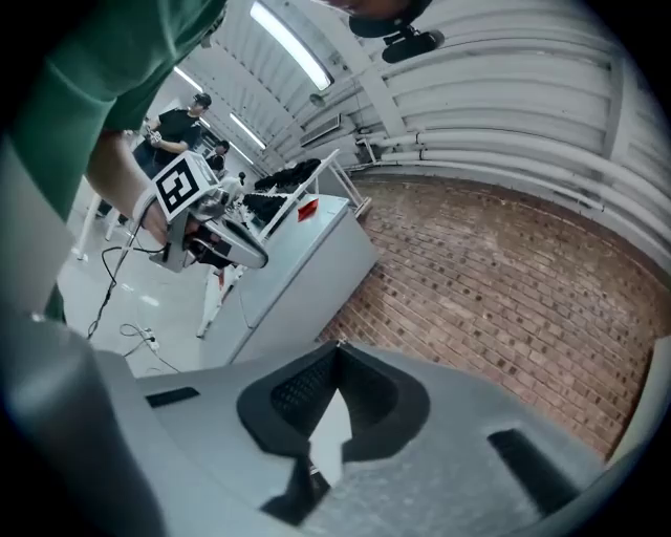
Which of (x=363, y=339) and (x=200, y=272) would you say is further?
(x=200, y=272)

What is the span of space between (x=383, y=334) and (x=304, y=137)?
3089 mm

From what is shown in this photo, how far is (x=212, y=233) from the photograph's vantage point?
16.7 cm

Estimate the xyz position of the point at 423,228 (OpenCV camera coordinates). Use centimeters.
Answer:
(64.3, -28.3, 112.8)

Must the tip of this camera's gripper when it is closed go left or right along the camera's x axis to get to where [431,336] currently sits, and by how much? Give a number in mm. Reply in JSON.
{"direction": "right", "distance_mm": 519}

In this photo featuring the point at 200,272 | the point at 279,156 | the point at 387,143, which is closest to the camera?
the point at 387,143

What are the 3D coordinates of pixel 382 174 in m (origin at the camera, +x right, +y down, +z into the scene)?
(0.531, -1.123, 1.792)

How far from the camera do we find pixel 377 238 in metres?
1.337

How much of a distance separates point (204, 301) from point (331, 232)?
5.446ft

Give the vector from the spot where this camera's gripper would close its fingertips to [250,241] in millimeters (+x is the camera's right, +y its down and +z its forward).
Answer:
(-140, -91, 135)

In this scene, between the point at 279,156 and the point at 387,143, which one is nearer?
the point at 387,143

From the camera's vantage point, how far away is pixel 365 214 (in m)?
1.589

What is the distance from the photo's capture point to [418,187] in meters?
1.349

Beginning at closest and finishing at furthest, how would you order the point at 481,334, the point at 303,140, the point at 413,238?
1. the point at 481,334
2. the point at 413,238
3. the point at 303,140

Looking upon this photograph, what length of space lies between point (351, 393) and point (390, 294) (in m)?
1.016

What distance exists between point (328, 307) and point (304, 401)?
1.020m

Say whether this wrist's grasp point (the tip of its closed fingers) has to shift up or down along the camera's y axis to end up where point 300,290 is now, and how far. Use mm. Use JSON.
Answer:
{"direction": "down", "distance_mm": 85}

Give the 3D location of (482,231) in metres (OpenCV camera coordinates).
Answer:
(0.955, -0.224, 0.837)

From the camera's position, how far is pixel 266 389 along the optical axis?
52 mm

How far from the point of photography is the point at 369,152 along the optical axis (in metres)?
1.591

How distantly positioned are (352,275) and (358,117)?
2019 millimetres

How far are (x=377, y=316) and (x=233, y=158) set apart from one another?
6654mm

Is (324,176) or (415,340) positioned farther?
(324,176)

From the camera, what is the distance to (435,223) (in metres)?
1.079

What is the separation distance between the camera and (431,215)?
1.133 meters

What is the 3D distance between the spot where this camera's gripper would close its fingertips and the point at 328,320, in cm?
108.9

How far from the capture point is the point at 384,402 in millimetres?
60
